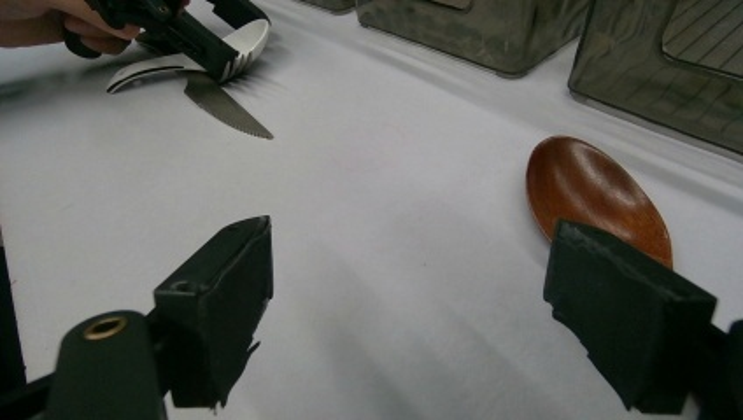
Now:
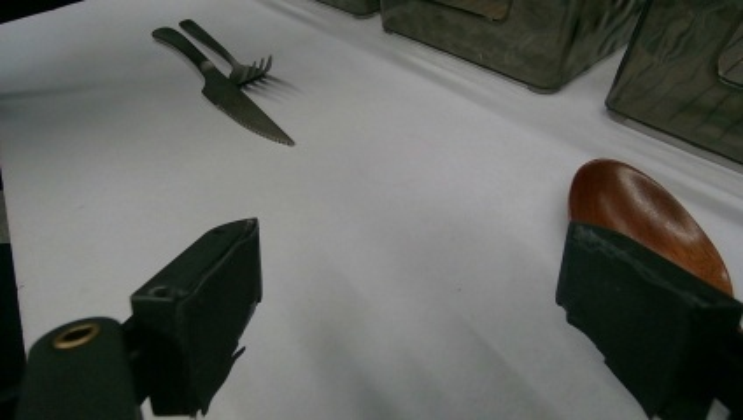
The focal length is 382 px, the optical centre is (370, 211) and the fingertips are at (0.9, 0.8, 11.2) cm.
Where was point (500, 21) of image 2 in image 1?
[465, 11]
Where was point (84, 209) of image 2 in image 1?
[73, 207]
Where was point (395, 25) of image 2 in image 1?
[370, 19]
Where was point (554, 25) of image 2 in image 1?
[516, 13]
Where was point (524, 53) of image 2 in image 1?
[491, 41]
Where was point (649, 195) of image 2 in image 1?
[601, 167]
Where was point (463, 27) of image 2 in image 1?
[433, 18]
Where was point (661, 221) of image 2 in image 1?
[612, 191]
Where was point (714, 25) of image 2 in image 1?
[659, 9]
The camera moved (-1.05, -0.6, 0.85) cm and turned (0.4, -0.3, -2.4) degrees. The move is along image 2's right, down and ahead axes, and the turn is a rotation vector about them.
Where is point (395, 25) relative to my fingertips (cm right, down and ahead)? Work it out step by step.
Same point in image 1: (370, 19)
Lens distortion: small
With the camera's turn undone = (370, 19) rotated by (-0.4, 0.3, 2.4) degrees = (380, 23)
Shift in x = 380 − 395 = -15 px
Pixels from centre = 380 − 370 = 10 px
Depth = (focal length × move right − pixels from centre × move ahead) ÷ shift = (382 × (-1.05) − 10 × 0.85) ÷ (-15) = (-401.1 − 8.5) ÷ (-15) = -409.6 ÷ (-15) = 27.3 cm
Right of the camera = (x − centre x) × depth ÷ focal length = (395 − 370) × 27.3 ÷ 382 = 1.8 cm
Down from the camera = (y − centre y) × depth ÷ focal length = (25 − 211) × 27.3 ÷ 382 = -13.3 cm
From the fingertips = (right, down, depth) − fingertips = (1.8, -13.3, 27.3) − (0.9, 0.8, 11.2) = (0.9, -14.1, 16.1) cm
Would closing now pinch that exact spot? no
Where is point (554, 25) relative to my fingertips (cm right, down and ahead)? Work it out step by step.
Same point in image 1: (516, 13)
Lens distortion: small
With the camera's turn undone = (516, 13) rotated by (-0.4, 0.3, 2.4) degrees = (526, 22)
Shift in x = 526 − 554 = -28 px
Pixels from centre = 526 − 370 = 156 px
Depth = (focal length × move right − pixels from centre × move ahead) ÷ shift = (382 × (-1.05) − 156 × 0.85) ÷ (-28) = (-401.1 − 132.6) ÷ (-28) = -533.7 ÷ (-28) = 19.1 cm
Right of the camera = (x − centre x) × depth ÷ focal length = (554 − 370) × 19.1 ÷ 382 = 9.2 cm
Down from the camera = (y − centre y) × depth ÷ focal length = (25 − 211) × 19.1 ÷ 382 = -9.3 cm
From the fingertips = (right, down, depth) − fingertips = (9.2, -9.3, 19.1) − (0.9, 0.8, 11.2) = (8.3, -10.1, 7.9) cm
Would closing now pinch that exact spot? no
